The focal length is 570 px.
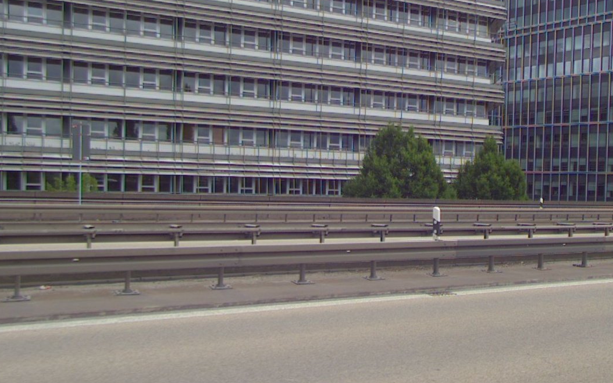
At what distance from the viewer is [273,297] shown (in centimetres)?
814

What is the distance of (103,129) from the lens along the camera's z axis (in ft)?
158

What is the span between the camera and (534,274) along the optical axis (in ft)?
33.6

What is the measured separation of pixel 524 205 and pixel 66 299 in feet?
88.7

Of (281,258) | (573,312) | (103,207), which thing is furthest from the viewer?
(103,207)

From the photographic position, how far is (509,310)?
7.38 m

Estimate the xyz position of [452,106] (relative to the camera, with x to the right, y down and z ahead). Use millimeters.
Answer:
(15509, -8731, 59746)

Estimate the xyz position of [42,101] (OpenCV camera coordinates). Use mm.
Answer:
(-20019, -6565, 45372)

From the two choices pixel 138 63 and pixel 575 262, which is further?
pixel 138 63

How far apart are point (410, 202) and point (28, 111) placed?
3350 cm

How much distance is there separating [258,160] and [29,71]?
62.7ft

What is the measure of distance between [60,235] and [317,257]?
13.3 feet

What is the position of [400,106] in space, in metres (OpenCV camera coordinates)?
(9.56, -8.23, 57.43)

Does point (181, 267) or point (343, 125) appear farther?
point (343, 125)

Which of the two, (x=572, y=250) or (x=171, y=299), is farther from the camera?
(x=572, y=250)

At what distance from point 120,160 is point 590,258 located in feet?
139

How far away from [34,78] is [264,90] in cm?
1847

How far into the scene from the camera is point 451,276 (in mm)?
9691

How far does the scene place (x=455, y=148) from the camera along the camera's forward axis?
6281 centimetres

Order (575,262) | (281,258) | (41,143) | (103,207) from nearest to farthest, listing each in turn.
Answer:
(281,258), (575,262), (103,207), (41,143)

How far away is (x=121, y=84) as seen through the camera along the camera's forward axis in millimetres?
48547

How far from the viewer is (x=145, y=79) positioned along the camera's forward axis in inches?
1934

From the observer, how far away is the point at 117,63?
4867cm
